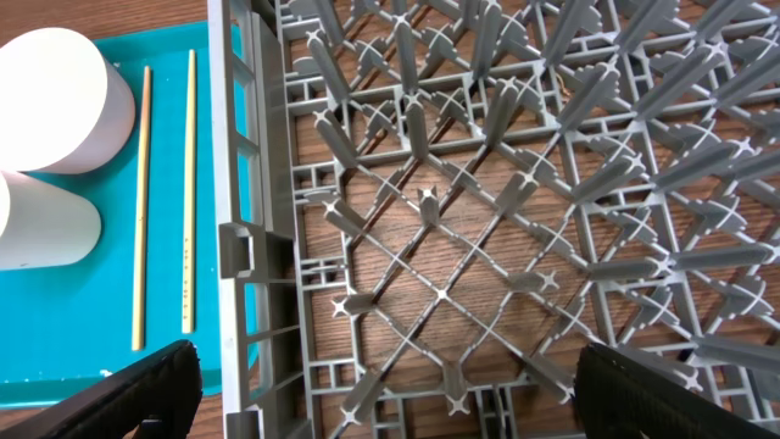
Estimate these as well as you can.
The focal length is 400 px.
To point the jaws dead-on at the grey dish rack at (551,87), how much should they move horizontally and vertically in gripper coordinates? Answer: right: 12.0 centimeters / up: 3.8 centimeters
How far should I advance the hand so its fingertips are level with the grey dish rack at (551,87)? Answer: about 23.3 centimeters
